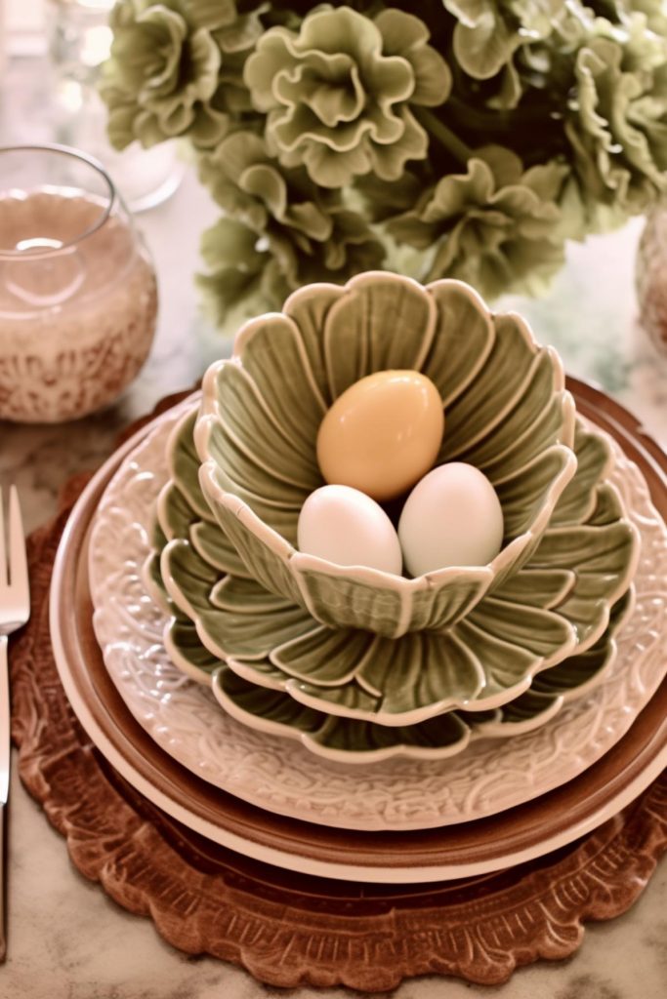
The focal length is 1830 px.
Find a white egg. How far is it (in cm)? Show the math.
Pixel: (450, 519)
Opposite edges: (411, 574), (484, 474)
Apparent size = √((484 − 411)² + (574 − 474)²) = 124 px
Real size ≈ 4.7 cm
Depth = focal length × real size ÷ apparent size = 1830 × 4.7 ÷ 124 = 69.4 cm
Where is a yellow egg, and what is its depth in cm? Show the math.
Pixel: (382, 433)
Opposite edges: (332, 483), (432, 382)
Apparent size = √((432 − 332)² + (483 − 382)²) = 142 px
Real size ≈ 5.7 cm
Depth = focal length × real size ÷ apparent size = 1830 × 5.7 ÷ 142 = 73.5 cm
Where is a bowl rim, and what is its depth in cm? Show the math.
Pixel: (368, 574)
Opposite edges: (197, 448), (569, 477)
Apparent size = √((569 − 197)² + (477 − 448)²) = 373 px
Real size ≈ 13.7 cm
Depth = focal length × real size ÷ apparent size = 1830 × 13.7 ÷ 373 = 67.2 cm
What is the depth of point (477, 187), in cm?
82.0
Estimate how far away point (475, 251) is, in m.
0.837
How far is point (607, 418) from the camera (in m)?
0.818
